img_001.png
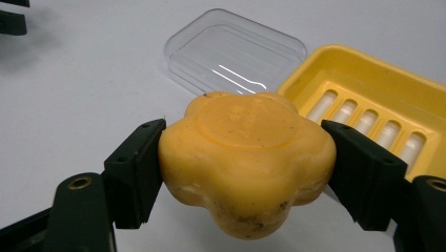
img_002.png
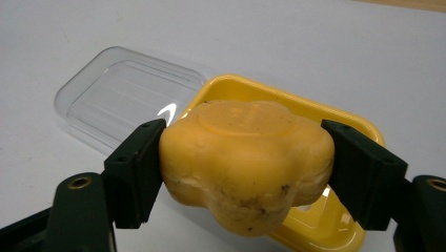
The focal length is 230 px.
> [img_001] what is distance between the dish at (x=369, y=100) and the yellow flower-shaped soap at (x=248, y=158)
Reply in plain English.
~0.170 m
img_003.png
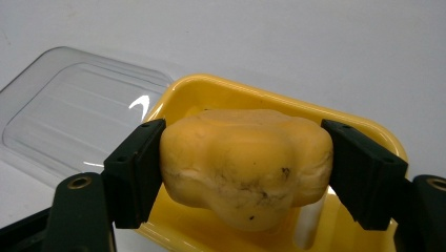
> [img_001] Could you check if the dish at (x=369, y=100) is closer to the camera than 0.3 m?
Yes
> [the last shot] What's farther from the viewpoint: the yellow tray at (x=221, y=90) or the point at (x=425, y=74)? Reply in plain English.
The point at (x=425, y=74), I'd say.
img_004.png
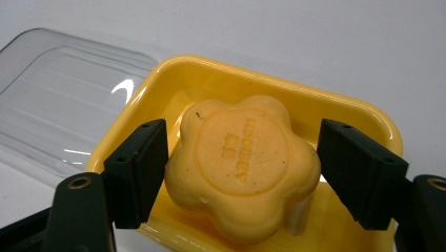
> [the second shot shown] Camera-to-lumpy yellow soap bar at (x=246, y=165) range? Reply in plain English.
It's roughly 0.065 m from the lens.
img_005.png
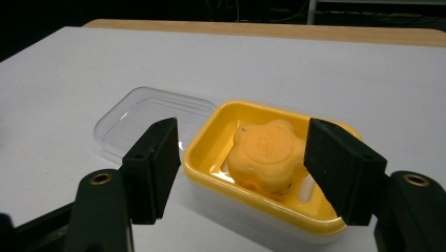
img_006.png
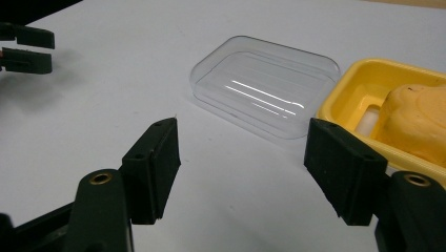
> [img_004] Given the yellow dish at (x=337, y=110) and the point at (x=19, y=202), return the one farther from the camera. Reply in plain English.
The point at (x=19, y=202).
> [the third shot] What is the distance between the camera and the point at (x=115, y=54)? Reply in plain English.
Its depth is about 0.214 m.
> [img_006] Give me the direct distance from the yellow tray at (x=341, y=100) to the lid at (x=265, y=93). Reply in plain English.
They're about 0.074 m apart.
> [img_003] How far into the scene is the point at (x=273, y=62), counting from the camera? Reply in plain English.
I'd estimate 0.188 m.
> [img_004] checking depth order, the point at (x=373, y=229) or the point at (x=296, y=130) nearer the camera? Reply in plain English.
The point at (x=373, y=229) is closer to the camera.
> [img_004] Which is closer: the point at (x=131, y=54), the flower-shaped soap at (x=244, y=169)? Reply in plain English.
The flower-shaped soap at (x=244, y=169), I think.
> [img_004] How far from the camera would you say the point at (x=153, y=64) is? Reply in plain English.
I'd estimate 0.180 m.
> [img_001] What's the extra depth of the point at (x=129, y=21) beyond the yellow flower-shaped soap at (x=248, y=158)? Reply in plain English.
It's 0.233 m deeper.
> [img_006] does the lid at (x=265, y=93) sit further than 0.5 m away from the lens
No
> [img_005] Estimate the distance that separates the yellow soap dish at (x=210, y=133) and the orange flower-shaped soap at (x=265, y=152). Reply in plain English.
I'd say 0.063 m.
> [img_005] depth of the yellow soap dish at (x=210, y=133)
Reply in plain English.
It's about 0.211 m away.
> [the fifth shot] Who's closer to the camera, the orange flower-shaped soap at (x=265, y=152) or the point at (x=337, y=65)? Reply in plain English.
Looks like the orange flower-shaped soap at (x=265, y=152).
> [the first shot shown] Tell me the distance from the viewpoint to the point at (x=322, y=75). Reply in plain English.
0.202 m from the camera.
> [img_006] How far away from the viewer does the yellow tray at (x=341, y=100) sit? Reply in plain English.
0.170 m or so.
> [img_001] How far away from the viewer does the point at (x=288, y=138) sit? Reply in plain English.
That's 0.072 m.
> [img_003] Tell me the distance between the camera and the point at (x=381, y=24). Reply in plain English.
It's 0.197 m away.
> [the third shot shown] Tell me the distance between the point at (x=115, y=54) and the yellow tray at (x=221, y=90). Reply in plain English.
Roughly 0.135 m in a straight line.
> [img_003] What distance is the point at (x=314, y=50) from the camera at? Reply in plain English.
The depth is 0.189 m.
